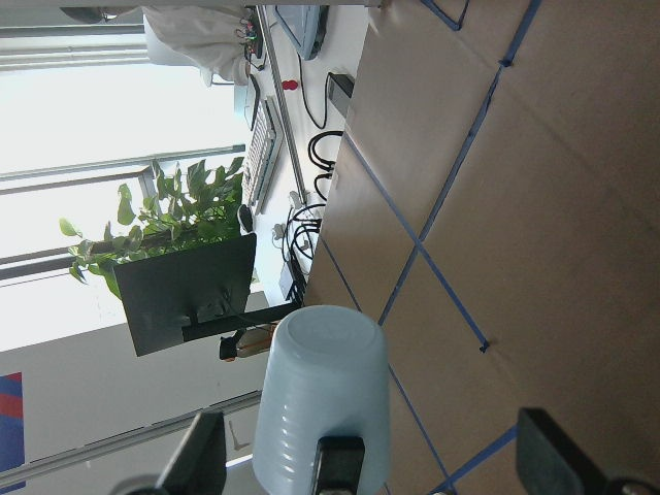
If I'm looking through this camera, how far away is the point at (604, 323), in m?
0.392 metres
How far into the scene is the point at (541, 388), counting from the camera, in m?
0.471 metres
the camera and the point at (219, 52) more than 0.75 metres apart?
yes
Say the depth of the point at (564, 150). Use m.
0.393 metres
am i right that the point at (559, 111) is further from camera than the point at (474, 345)
no
Is distance camera to the point at (584, 305) smaller than 0.2 metres?
no
Roughly how far is the point at (564, 150) from the point at (584, 305) in the actual scene, in m?
0.132 metres
